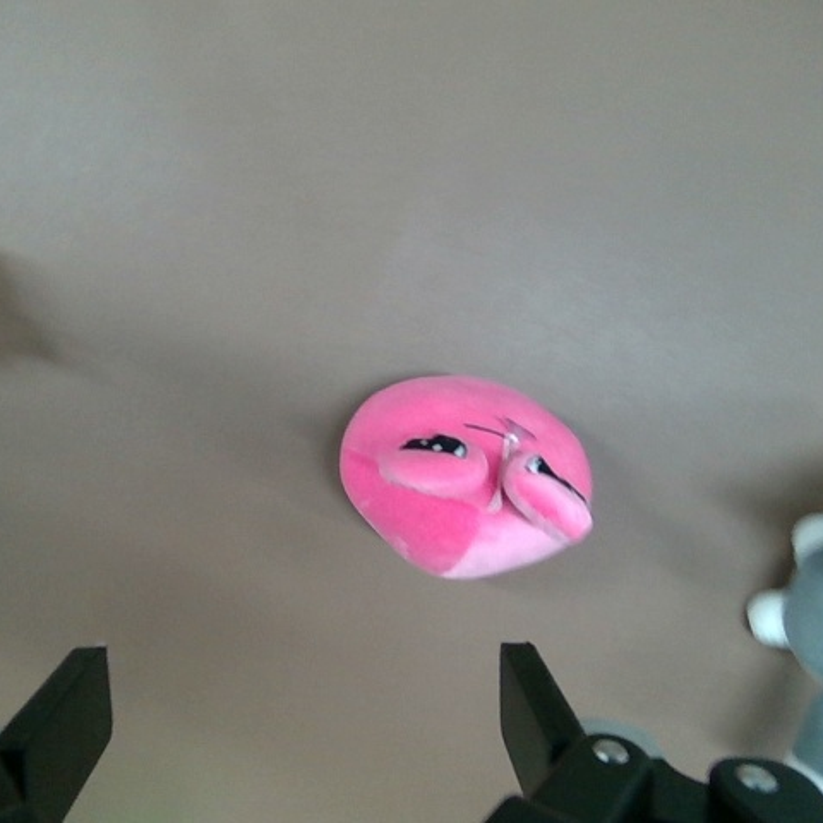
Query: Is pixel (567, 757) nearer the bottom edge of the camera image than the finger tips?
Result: yes
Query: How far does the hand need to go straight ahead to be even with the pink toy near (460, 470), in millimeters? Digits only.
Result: 214
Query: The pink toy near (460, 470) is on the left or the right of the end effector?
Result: right
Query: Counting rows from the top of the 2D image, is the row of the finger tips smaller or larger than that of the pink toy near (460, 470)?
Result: larger
